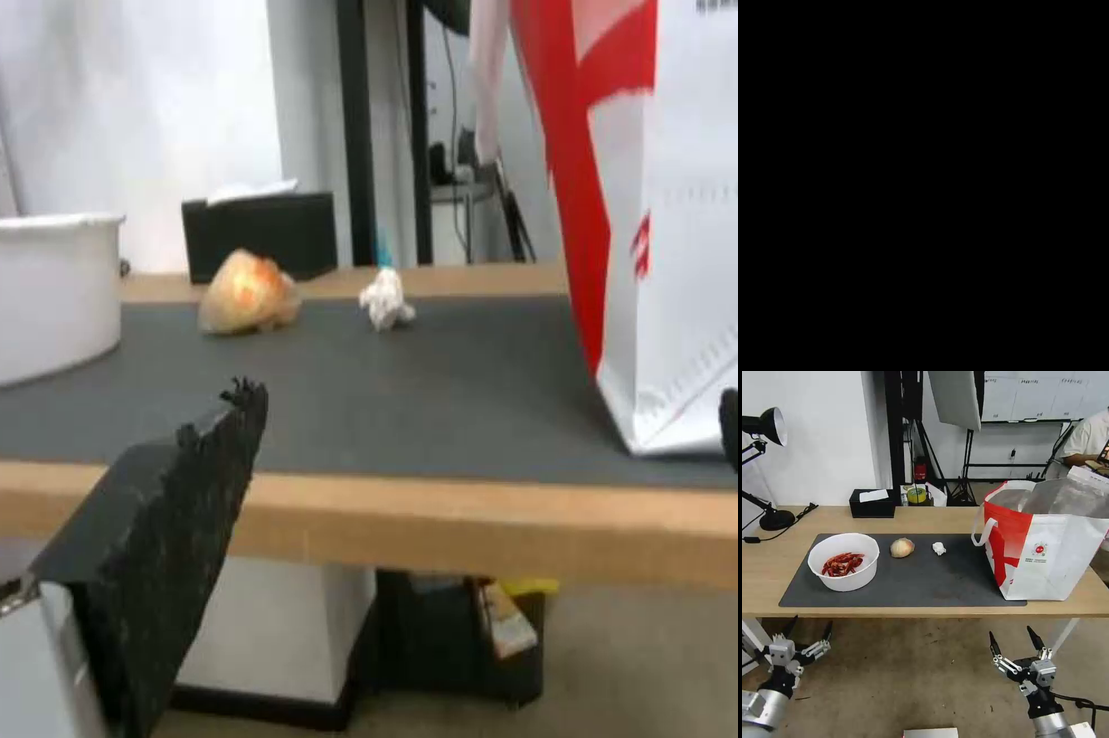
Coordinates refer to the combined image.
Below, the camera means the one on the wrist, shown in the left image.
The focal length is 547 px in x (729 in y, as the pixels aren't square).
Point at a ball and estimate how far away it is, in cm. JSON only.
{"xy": [246, 294], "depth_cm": 52.7}
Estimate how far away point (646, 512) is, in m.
0.229
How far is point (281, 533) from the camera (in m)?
0.261
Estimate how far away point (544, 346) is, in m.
0.456
